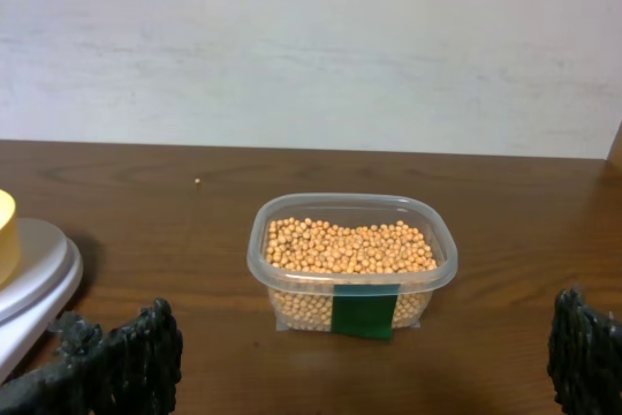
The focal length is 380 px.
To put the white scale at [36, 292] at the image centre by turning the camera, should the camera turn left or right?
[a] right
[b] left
b
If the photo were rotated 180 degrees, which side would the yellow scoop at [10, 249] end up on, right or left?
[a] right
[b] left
a
